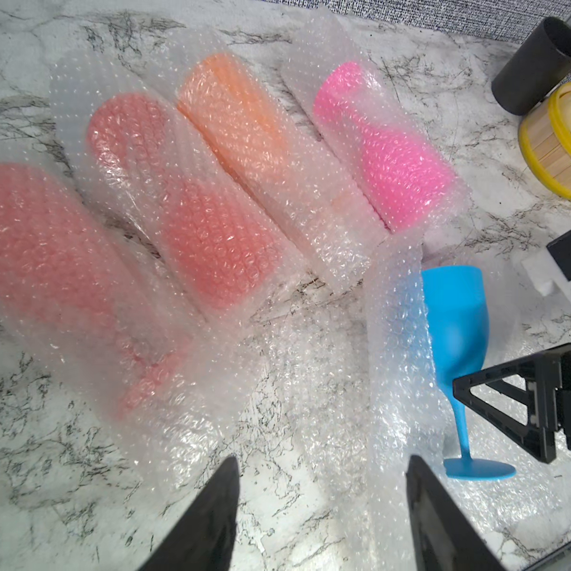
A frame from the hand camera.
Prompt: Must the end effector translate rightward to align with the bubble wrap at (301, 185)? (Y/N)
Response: N.

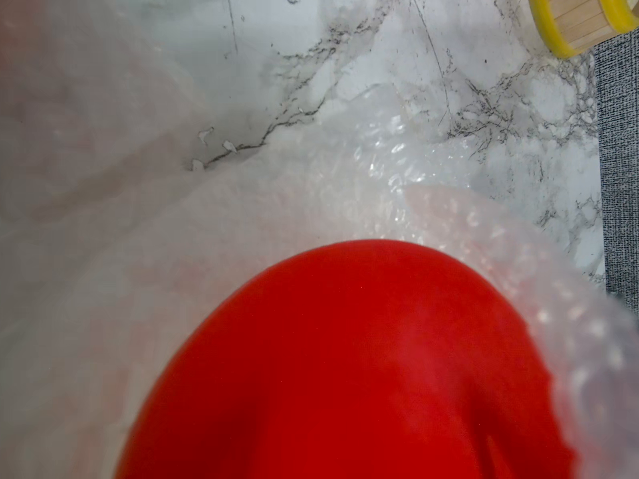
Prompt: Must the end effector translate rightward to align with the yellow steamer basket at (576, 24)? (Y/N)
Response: Y.

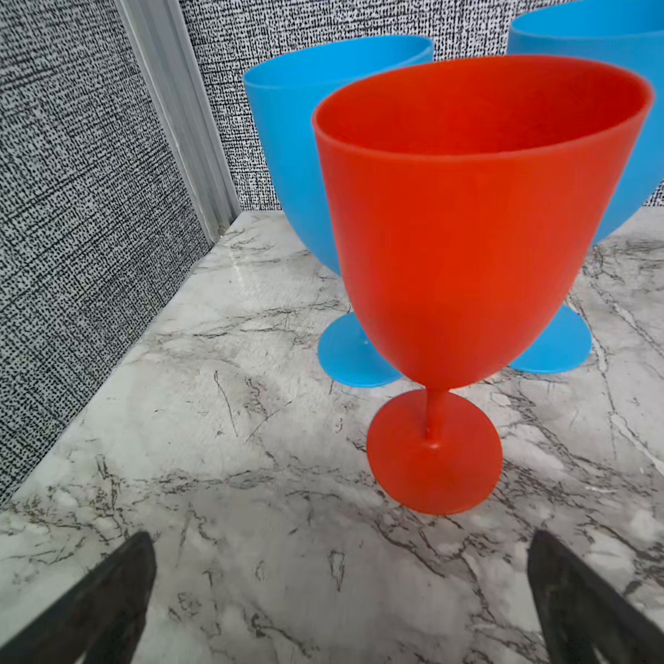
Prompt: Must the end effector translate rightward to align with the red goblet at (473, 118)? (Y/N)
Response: Y.

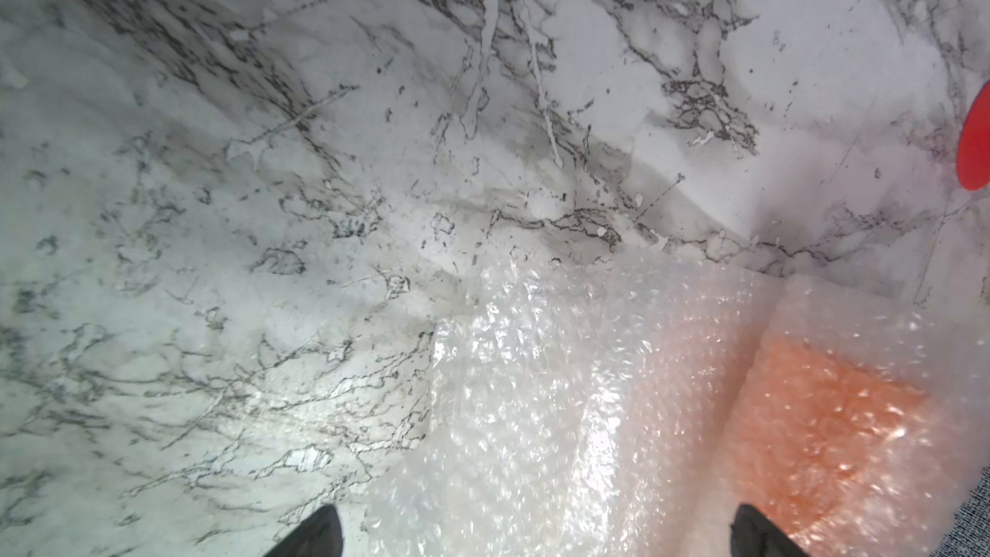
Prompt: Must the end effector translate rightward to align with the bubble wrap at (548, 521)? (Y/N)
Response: Y.

